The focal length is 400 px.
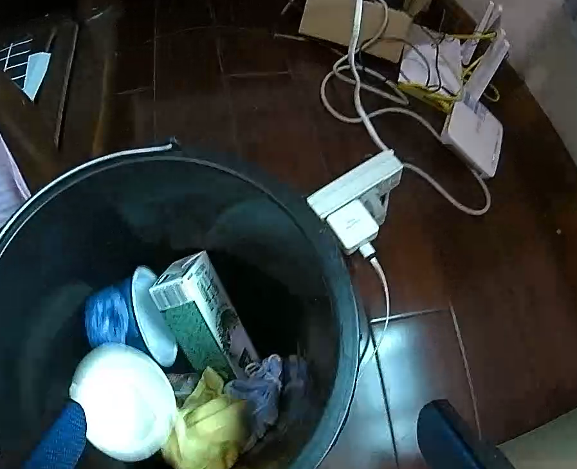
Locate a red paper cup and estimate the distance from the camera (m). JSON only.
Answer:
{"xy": [121, 399], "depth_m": 0.235}

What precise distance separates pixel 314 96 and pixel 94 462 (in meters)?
0.603

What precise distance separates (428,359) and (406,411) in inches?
2.86

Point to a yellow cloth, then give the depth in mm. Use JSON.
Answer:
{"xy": [205, 432], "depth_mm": 256}

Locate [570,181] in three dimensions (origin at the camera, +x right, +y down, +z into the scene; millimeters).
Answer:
(510, -113, 580)

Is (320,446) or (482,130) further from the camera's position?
(482,130)

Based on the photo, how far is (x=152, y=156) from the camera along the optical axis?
0.248 metres

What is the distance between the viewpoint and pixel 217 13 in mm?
738

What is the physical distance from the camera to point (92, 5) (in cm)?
55.9

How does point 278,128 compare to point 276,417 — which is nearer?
point 276,417

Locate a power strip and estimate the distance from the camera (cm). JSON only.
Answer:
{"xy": [356, 181], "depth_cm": 48.5}

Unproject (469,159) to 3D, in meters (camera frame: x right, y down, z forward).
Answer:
(0.294, -0.128, 0.591)

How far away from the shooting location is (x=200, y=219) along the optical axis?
31.0cm

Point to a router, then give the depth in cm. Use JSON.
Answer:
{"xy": [472, 132], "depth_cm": 60.1}

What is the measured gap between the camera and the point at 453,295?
50.6cm

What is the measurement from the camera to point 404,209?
1.826 feet

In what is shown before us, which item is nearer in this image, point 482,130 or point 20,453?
point 20,453

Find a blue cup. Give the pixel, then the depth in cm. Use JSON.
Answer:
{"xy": [111, 316], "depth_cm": 28.8}

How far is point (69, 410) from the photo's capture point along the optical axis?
0.087 metres

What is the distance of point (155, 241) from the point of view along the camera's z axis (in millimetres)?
330

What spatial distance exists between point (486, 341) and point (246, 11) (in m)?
0.764

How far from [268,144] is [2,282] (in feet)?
1.423

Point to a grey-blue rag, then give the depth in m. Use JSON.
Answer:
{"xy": [269, 390], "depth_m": 0.323}
